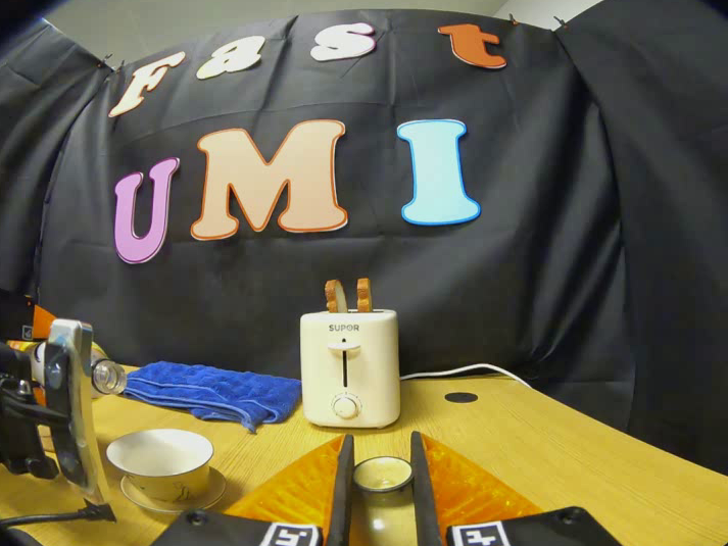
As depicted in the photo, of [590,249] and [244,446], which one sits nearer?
[244,446]

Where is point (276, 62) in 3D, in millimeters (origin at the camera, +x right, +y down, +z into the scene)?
(-277, -729, 778)

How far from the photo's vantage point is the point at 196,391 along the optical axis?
17.33 inches

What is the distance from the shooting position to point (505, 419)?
37.3 cm

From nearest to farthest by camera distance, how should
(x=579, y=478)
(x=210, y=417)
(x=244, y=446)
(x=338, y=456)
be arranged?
(x=338, y=456) → (x=579, y=478) → (x=244, y=446) → (x=210, y=417)

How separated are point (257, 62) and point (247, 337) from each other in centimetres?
91.7

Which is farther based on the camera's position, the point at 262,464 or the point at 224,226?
the point at 224,226

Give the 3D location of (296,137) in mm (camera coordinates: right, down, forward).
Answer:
(-170, -382, 737)

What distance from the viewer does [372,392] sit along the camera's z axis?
38.4 cm

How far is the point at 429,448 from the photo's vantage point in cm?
12.0

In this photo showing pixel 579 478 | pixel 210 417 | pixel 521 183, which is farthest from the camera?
pixel 521 183

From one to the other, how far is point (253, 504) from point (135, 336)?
0.876 meters

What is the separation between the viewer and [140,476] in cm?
14.0

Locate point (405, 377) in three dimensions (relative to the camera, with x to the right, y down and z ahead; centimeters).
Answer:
(8.7, 24.9, 65.5)

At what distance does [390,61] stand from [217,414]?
1.033 meters

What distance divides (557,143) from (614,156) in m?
0.143

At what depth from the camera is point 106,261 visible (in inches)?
28.97

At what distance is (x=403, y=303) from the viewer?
0.669 metres

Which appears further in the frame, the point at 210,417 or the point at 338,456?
the point at 210,417

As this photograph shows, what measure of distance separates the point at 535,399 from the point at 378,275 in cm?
42.5

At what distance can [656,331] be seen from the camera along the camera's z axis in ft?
1.389

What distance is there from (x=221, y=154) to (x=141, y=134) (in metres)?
0.371

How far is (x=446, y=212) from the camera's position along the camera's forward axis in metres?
0.679
